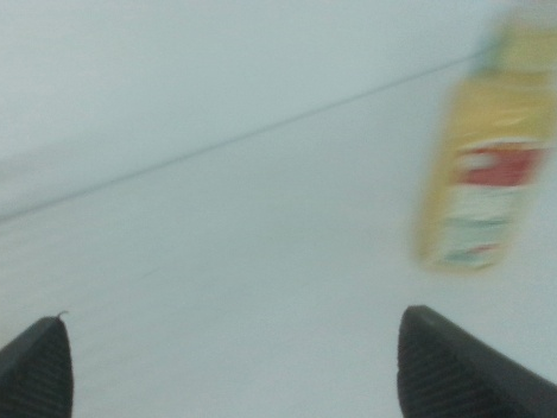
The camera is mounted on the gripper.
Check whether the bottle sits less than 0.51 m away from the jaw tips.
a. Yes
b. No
a
